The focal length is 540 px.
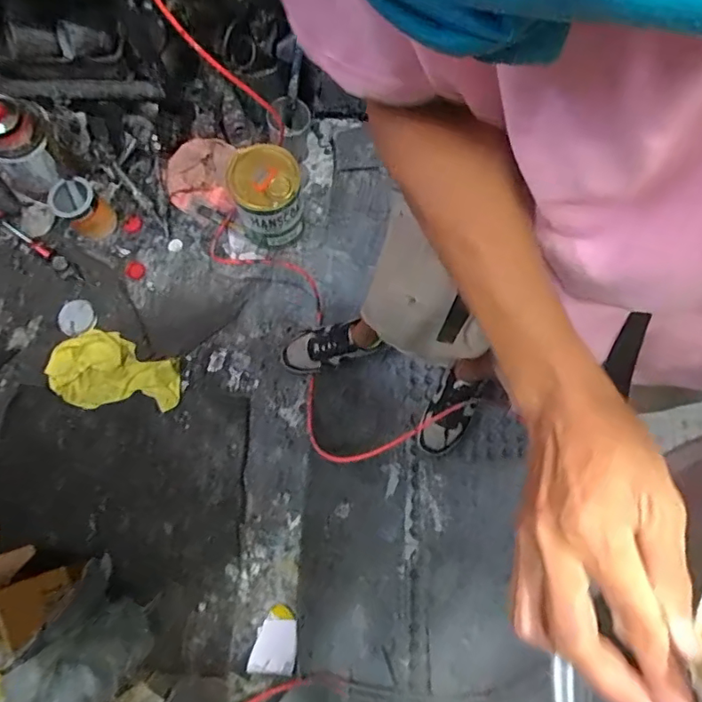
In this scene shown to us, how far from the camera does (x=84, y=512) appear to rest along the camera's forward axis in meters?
1.210

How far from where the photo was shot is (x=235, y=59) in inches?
49.37

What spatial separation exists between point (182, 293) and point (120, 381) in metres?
0.263

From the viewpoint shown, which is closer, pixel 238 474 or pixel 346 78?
pixel 346 78

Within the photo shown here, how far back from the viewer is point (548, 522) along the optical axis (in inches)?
10.73

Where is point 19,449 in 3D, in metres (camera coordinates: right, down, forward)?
(-0.767, 0.227, 1.254)

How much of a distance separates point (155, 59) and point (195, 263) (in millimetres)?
484

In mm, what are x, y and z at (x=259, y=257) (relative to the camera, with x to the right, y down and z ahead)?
(-233, -238, 1371)

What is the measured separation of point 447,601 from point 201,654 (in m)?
0.529

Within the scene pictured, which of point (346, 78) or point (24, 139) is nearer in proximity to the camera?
point (346, 78)

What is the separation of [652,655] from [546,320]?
181mm

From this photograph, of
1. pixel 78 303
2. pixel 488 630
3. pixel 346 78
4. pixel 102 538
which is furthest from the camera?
pixel 78 303

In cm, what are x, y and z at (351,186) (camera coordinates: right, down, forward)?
(0.1, -43.3, 142.3)

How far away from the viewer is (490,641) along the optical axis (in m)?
1.068

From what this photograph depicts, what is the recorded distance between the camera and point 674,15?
0.365ft

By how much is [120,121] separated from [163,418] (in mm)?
773

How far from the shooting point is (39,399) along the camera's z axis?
129.4cm

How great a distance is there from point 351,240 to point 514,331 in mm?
1087

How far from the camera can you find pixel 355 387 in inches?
51.12

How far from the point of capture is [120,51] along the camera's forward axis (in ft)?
4.263

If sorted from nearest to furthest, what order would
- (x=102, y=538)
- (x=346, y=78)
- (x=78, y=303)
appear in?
(x=346, y=78) < (x=102, y=538) < (x=78, y=303)

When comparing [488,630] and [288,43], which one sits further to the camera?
[288,43]

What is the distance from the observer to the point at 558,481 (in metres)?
0.282
